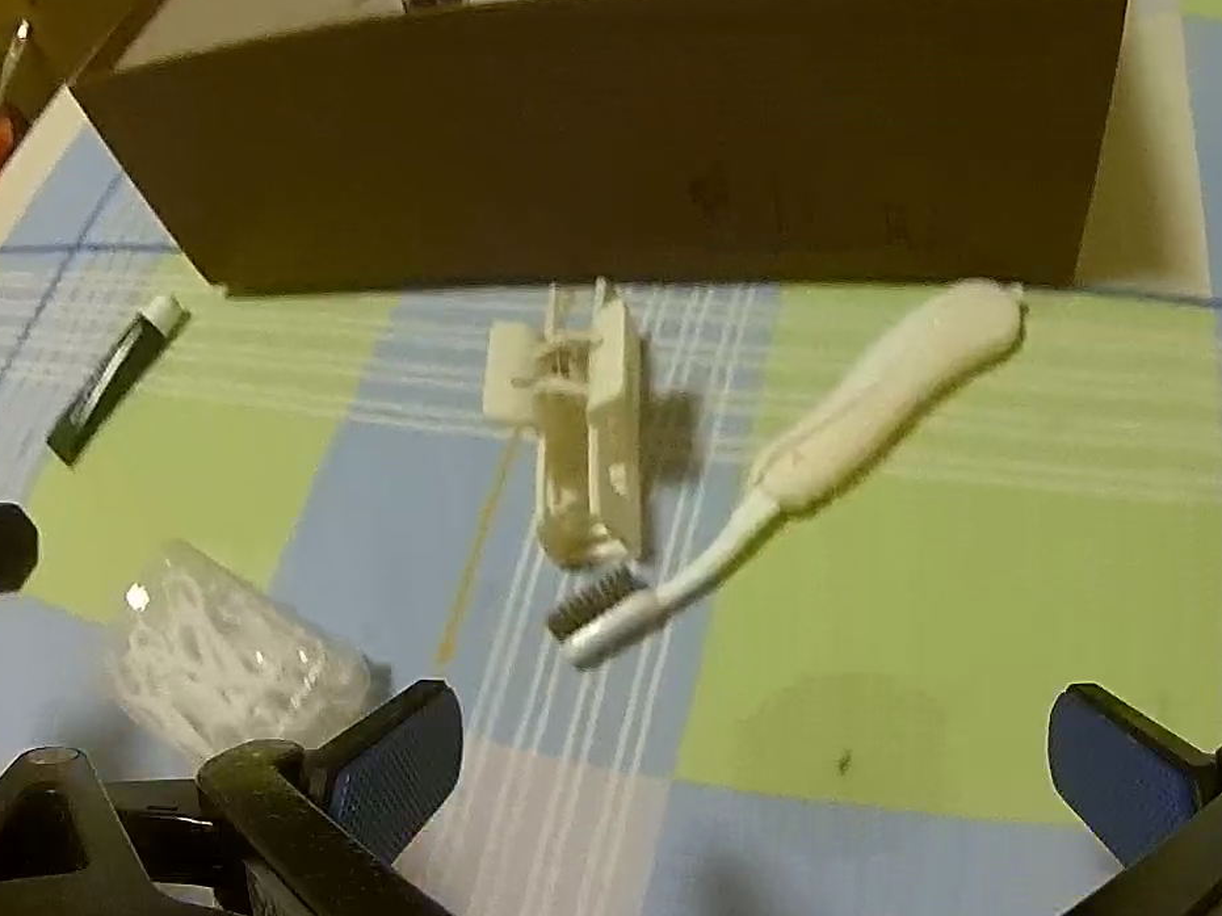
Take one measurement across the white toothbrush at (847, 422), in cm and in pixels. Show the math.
Actual size ≈ 17.7 cm
Endpoints: (565, 653), (1011, 290)
Size in the image = √((1011 - 565)² + (653 - 290)²) = 575 px
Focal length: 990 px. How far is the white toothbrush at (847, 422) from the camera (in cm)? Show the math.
Depth = focal length · actual size / size in the image = 990 · 17.7 / 575 = 30.5 cm
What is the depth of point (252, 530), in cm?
30.7
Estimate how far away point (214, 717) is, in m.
0.245
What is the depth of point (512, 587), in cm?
28.5
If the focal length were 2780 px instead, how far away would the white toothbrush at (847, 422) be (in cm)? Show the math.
Depth = focal length · actual size / size in the image = 2780 · 17.7 / 575 = 85.6 cm
